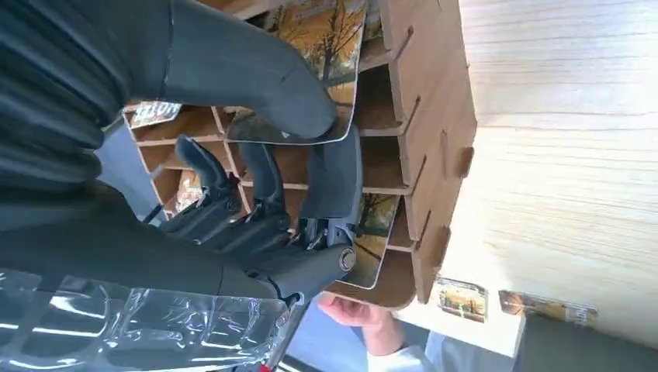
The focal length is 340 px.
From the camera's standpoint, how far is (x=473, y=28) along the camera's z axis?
18.0 cm

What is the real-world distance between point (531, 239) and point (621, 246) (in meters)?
0.058

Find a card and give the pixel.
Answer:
[325, 31]

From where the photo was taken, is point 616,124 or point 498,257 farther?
point 498,257

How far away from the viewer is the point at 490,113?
21.3cm

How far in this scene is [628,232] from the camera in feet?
0.768

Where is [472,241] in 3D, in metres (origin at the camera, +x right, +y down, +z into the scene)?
(0.138, 0.051, 0.323)

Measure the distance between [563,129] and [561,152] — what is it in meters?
0.019

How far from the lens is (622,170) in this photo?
20.2 cm

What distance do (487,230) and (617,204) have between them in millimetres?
97

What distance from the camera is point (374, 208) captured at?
16.4cm

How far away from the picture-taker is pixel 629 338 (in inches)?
12.66

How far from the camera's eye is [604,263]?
266 mm

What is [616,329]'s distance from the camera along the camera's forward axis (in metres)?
0.322

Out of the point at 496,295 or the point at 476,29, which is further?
the point at 496,295

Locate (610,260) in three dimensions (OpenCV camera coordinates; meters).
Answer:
(0.221, 0.057, 0.261)

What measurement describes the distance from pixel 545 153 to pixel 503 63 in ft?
0.232

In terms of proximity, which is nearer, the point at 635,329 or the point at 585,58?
the point at 585,58
